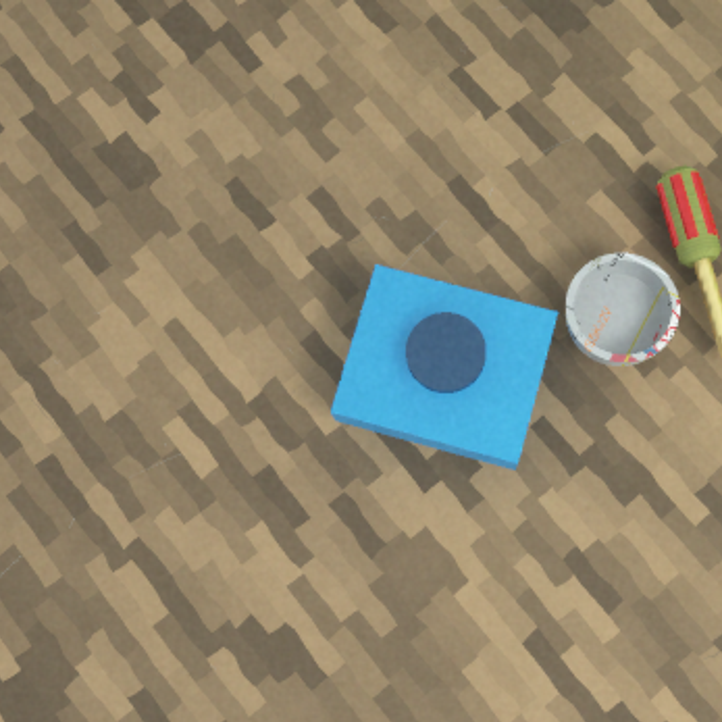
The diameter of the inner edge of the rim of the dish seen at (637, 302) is 4.7 cm.
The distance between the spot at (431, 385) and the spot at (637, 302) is 11.5 cm.
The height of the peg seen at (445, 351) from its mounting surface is 0.7 cm.
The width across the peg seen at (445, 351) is 3.8 cm.
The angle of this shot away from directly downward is 14°.
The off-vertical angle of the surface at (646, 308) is 89°.
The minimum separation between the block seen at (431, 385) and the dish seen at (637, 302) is 0.4 cm.
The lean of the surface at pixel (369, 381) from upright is 90°.
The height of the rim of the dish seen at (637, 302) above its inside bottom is 1.6 cm.
